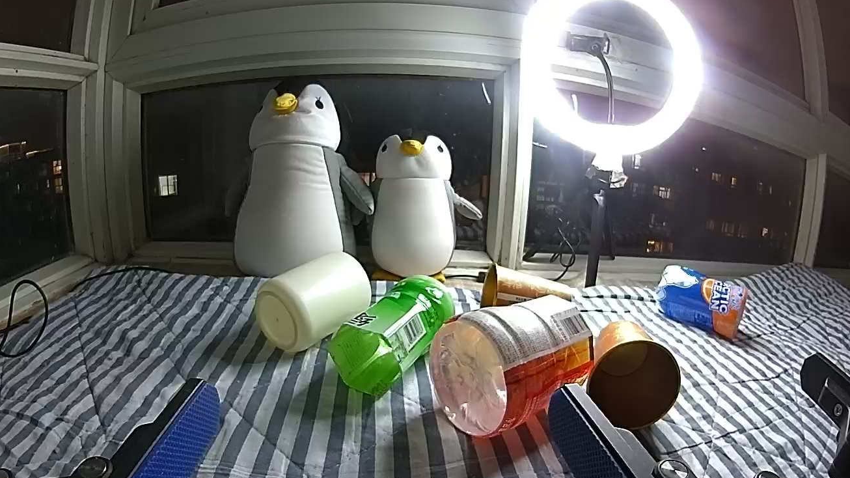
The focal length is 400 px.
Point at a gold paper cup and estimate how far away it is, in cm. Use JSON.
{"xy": [634, 379], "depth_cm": 26.4}
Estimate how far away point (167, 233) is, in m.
0.70
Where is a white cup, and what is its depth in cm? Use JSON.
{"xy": [304, 303], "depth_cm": 33.8}
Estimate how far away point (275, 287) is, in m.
0.34
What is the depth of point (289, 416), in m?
0.27
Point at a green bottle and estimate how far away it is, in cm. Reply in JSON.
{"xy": [373, 348], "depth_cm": 28.5}
